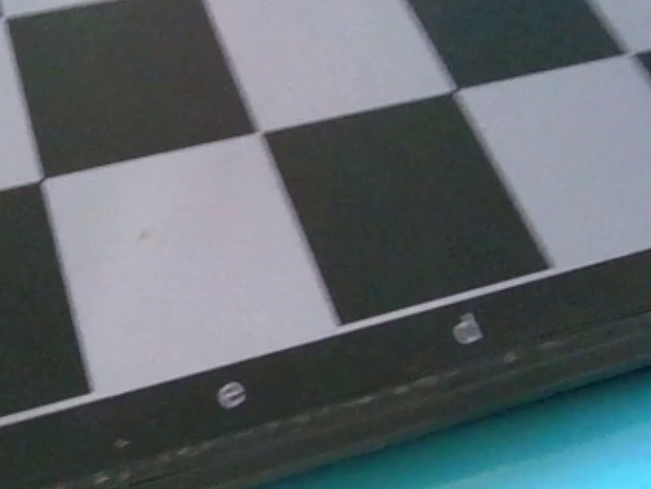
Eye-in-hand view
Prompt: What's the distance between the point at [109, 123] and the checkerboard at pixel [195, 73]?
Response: Measured point to point, the point at [109, 123] and the checkerboard at pixel [195, 73] are 0.020m apart.

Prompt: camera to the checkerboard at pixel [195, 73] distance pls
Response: The checkerboard at pixel [195, 73] is at a depth of 0.141m.

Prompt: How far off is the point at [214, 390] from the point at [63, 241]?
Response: In the real scene, the point at [63, 241] and the point at [214, 390] are separated by 0.035m, point to point.

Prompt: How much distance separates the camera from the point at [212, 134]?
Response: The camera is separated from the point at [212, 134] by 0.135m.

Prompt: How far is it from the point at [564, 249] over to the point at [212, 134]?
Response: The point at [212, 134] lies at a distance from the point at [564, 249] of about 0.064m.

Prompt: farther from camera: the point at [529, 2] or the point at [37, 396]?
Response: In terms of distance to the camera, between the point at [529, 2] and the point at [37, 396] the larger belongs to the point at [529, 2].

